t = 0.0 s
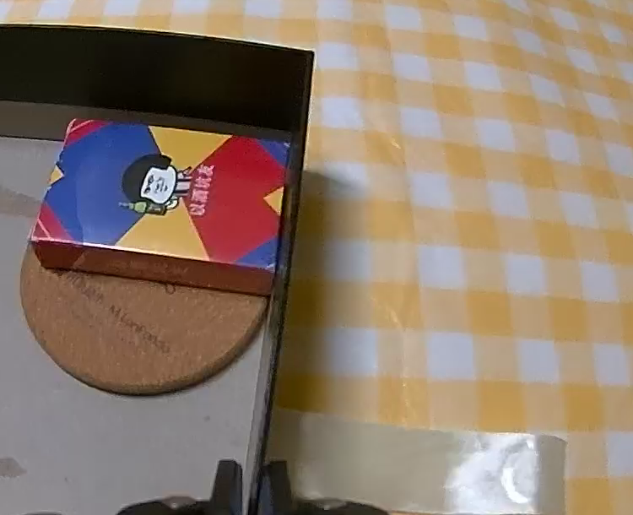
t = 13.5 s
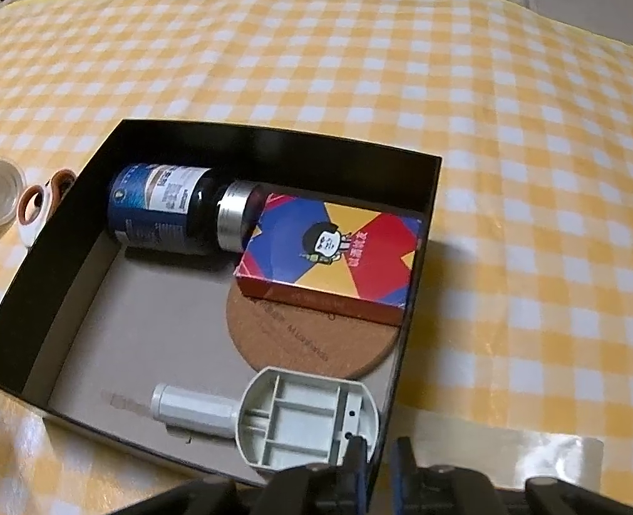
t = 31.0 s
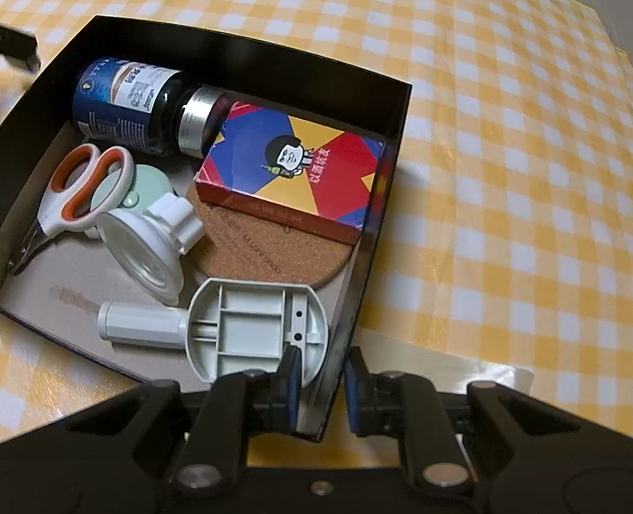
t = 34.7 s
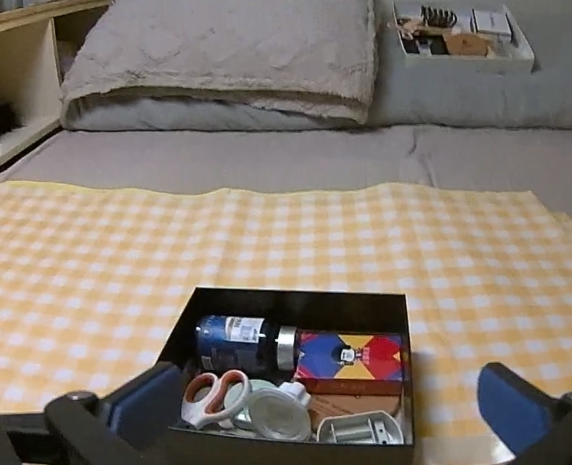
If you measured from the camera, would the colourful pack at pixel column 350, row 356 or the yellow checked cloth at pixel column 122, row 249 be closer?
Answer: the colourful pack
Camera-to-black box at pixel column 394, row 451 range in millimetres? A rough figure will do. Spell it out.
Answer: two hundred sixty-eight millimetres
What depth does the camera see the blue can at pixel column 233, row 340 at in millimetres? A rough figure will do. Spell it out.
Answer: four hundred one millimetres
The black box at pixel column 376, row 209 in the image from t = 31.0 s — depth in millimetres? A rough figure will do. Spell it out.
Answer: one hundred seventy millimetres
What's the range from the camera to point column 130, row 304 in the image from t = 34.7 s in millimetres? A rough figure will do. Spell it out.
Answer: five hundred thirty-one millimetres
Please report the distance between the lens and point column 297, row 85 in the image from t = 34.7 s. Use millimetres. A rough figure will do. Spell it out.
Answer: nine hundred sixty millimetres
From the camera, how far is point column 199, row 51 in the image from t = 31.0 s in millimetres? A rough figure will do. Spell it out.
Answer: two hundred two millimetres
